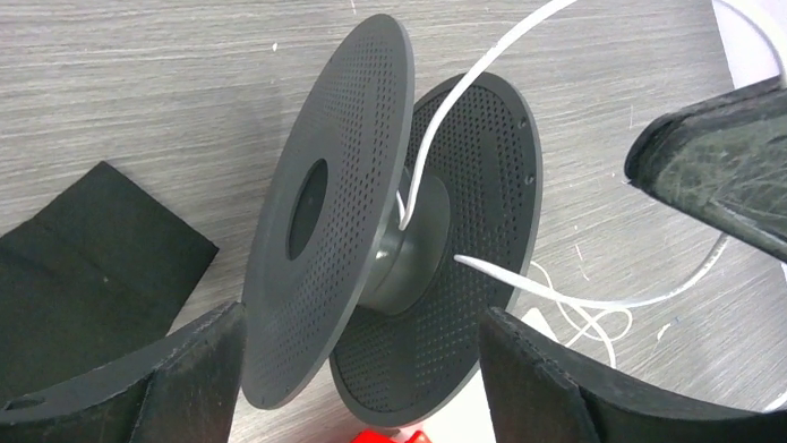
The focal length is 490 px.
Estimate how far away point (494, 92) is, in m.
0.236
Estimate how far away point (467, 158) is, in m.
0.241
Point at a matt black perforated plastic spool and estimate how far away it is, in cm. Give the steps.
Location: (403, 355)
Edges: (376, 425), (527, 106)
Size in pixels = √((527 - 376)² + (425 - 106)²) = 353 px
Real size ≈ 16.7 cm
Depth = focal length × real size / size in pixels = 490 × 16.7 / 353 = 23.2 cm
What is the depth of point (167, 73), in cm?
32.5
